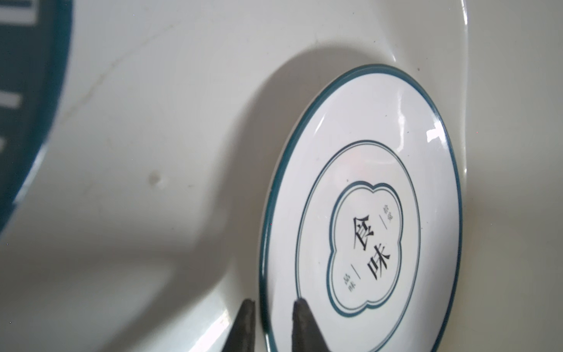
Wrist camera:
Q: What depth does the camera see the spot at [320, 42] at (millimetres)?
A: 130 millimetres
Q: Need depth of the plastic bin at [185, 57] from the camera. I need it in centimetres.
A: 9.0 centimetres
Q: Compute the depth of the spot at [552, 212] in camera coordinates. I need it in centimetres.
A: 18.0 centimetres
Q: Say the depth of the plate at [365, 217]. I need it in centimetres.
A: 15.3 centimetres
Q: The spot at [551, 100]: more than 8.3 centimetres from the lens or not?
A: Yes
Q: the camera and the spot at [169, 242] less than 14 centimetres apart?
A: Yes
